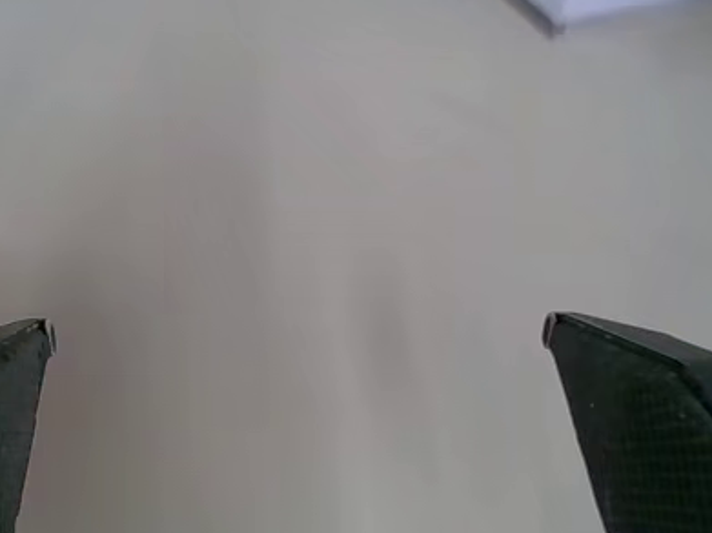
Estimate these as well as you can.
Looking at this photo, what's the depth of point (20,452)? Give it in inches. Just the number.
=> 3.4
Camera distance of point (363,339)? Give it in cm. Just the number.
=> 20.2
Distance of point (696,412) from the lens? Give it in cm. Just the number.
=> 7.3
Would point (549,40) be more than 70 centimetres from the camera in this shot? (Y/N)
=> N
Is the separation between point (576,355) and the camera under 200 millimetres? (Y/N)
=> Y
